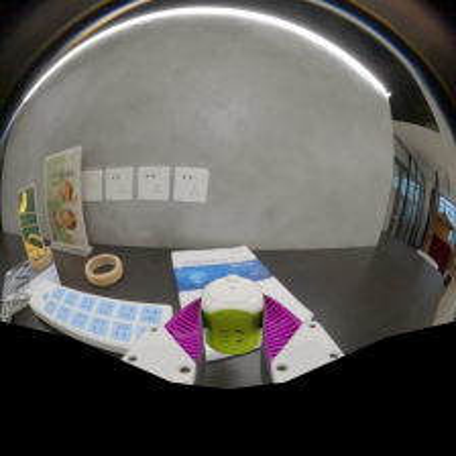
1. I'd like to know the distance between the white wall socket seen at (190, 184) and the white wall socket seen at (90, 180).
30.7 cm
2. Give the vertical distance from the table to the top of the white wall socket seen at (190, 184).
22.3 cm
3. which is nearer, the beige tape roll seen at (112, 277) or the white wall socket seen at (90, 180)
The beige tape roll
